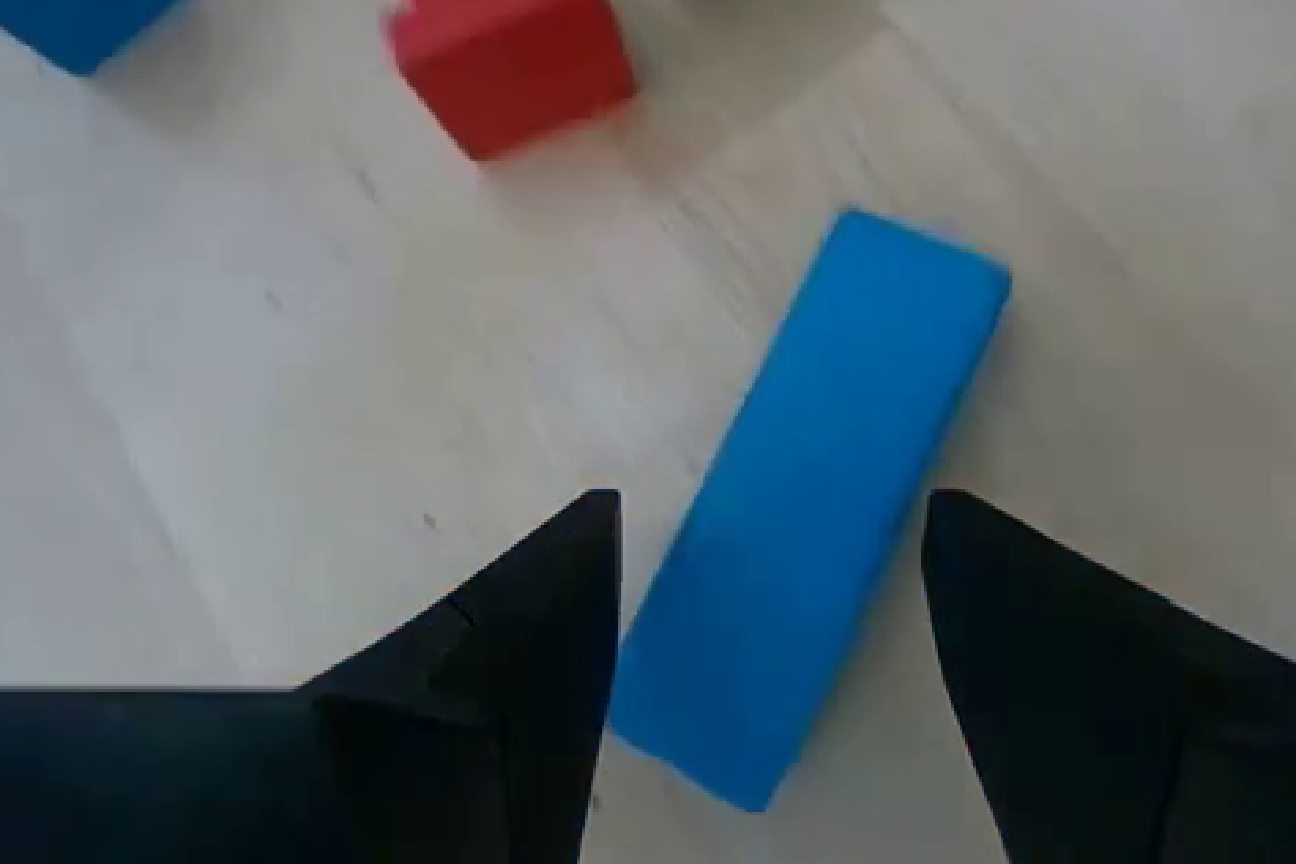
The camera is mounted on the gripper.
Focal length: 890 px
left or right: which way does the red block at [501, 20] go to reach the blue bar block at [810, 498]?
right
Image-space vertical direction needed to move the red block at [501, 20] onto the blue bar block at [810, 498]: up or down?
down
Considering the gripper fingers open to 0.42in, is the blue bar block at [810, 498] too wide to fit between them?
yes
